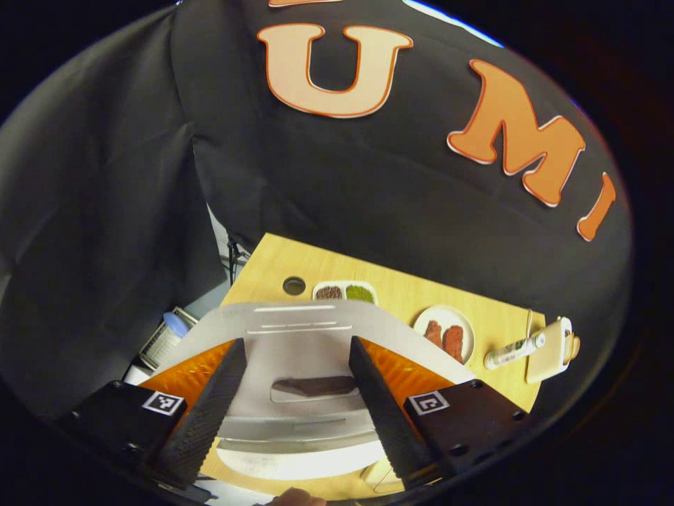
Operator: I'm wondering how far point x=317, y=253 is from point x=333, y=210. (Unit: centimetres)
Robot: around 14.9 cm
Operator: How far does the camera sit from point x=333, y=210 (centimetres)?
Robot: around 64.1 cm
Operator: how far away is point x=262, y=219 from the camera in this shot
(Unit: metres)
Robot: around 0.812 m
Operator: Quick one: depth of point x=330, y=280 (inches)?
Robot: around 22.0 in
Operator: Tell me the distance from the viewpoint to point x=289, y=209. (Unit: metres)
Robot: around 0.700 m
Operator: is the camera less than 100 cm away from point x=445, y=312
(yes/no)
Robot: yes
